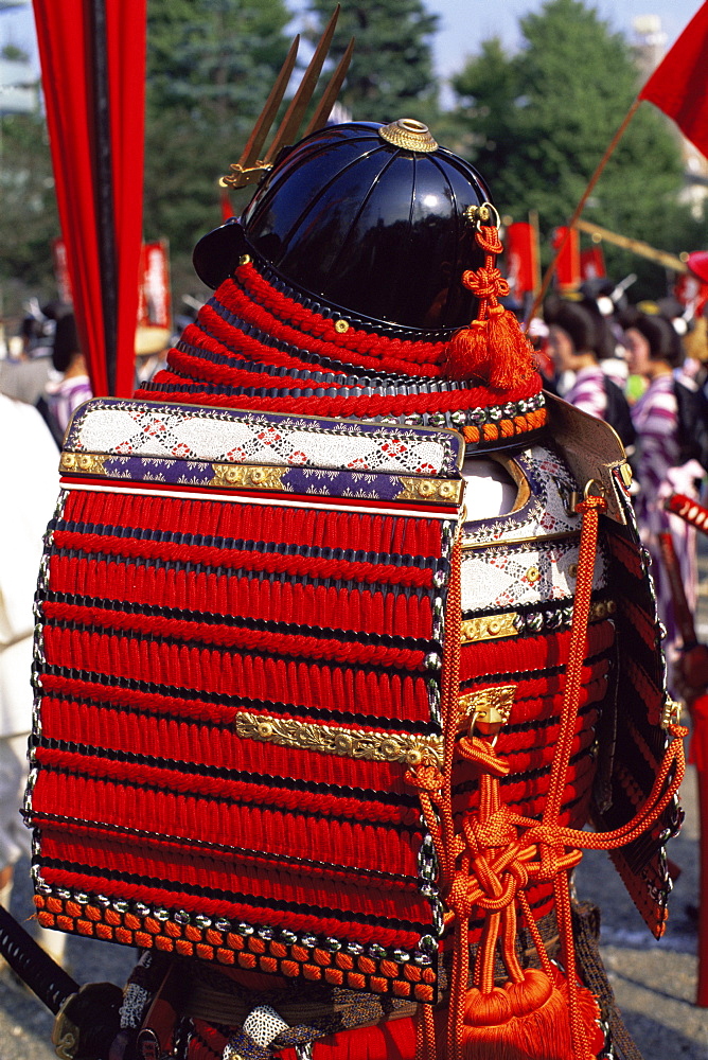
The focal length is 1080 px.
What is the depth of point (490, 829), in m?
1.457
